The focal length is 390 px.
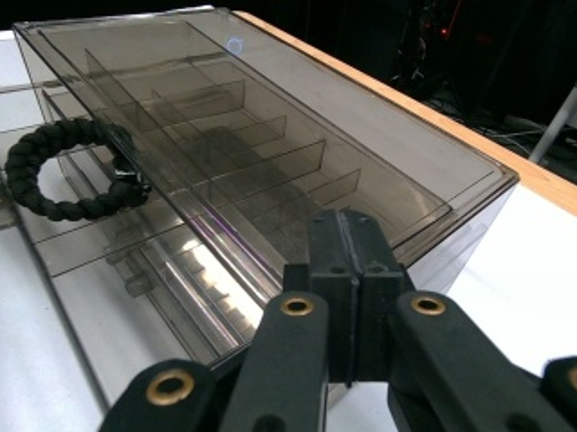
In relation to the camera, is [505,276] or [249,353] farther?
[505,276]

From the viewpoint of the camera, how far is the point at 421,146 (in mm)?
195

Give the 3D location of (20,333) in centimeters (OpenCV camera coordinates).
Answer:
(-13.2, 5.8, 19.8)

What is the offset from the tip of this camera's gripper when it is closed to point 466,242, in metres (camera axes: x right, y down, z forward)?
(0.063, 0.005, 0.054)

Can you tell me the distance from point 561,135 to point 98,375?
2072 millimetres

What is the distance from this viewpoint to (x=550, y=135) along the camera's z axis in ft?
4.641

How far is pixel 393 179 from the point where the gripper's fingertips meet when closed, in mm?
110

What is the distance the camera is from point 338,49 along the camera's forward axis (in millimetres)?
1621

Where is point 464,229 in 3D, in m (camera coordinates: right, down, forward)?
(0.063, 0.005, 0.139)

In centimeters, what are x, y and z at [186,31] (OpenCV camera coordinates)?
(-6.9, -12.7, 27.0)

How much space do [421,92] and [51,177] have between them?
78.38 inches

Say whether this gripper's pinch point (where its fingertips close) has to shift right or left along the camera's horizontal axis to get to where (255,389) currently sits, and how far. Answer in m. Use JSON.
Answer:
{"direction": "left", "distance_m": 0.018}

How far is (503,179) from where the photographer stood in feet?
0.536

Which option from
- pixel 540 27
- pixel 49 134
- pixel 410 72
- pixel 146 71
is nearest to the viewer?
pixel 49 134

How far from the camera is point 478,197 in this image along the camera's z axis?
152 mm

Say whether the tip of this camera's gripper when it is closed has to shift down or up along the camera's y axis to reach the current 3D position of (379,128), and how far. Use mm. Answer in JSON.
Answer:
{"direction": "up", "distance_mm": 54}

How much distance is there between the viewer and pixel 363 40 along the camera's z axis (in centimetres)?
154.6

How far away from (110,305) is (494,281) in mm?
237

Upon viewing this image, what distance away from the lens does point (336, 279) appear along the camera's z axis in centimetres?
7.7

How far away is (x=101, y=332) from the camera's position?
20.3cm

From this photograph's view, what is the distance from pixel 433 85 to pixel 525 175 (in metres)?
1.756

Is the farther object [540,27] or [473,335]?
[540,27]

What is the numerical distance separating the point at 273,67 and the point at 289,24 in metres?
1.325

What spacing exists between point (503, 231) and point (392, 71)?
148.0cm

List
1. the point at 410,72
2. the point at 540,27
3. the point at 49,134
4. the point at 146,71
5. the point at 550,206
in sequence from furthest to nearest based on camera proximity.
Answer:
the point at 410,72
the point at 540,27
the point at 550,206
the point at 146,71
the point at 49,134

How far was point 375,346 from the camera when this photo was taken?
0.078m

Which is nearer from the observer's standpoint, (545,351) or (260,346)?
(260,346)
